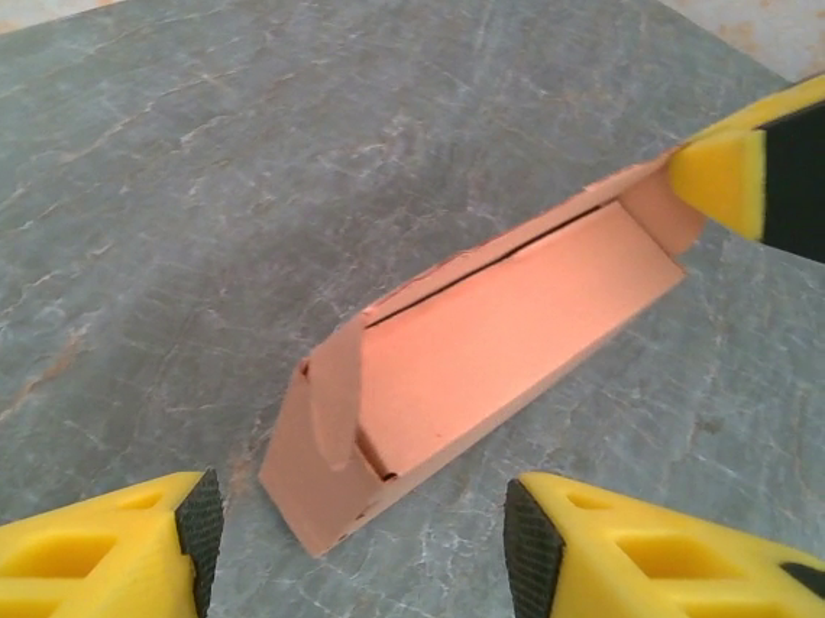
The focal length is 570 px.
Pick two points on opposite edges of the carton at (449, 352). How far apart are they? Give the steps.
Physical span ≈ 19.1 cm
Edge pixels: (266, 488), (670, 190)
Span in the image = √((670 − 266)² + (488 − 190)²) = 502 px
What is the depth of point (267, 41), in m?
0.420
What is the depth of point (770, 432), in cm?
29.6
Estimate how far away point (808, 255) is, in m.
0.166
